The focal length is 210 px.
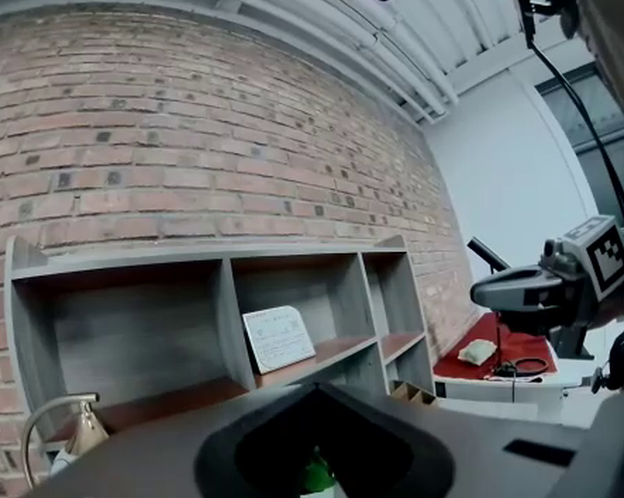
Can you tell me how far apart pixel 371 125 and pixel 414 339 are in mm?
1185

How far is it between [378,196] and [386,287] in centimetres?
43.9

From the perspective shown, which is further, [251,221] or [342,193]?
[342,193]

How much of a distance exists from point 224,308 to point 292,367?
0.166 m

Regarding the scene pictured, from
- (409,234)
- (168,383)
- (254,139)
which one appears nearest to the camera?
(168,383)

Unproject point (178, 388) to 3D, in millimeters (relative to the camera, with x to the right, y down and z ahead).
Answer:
(-250, 252, 300)

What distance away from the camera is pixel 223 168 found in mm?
523

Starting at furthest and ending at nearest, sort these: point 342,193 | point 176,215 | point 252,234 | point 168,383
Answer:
point 342,193 → point 252,234 → point 176,215 → point 168,383

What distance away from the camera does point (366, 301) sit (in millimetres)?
480

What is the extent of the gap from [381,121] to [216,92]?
110.8 centimetres

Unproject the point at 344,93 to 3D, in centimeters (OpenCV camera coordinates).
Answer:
(18.9, -92.8, 113.1)

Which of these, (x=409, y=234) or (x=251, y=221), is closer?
(x=251, y=221)

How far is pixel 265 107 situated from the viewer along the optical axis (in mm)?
691

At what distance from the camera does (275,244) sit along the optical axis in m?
0.547

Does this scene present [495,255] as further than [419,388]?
Yes

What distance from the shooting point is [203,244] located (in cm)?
43.7

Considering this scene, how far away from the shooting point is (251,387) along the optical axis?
0.266 meters

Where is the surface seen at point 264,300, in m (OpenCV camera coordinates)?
(-0.110, 0.117, 0.467)

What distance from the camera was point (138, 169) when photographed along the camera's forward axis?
0.393 metres

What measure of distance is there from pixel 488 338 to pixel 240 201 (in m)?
1.407

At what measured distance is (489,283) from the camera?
0.194 m

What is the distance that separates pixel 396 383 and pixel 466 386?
313 mm

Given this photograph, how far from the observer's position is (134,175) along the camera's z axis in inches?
15.15
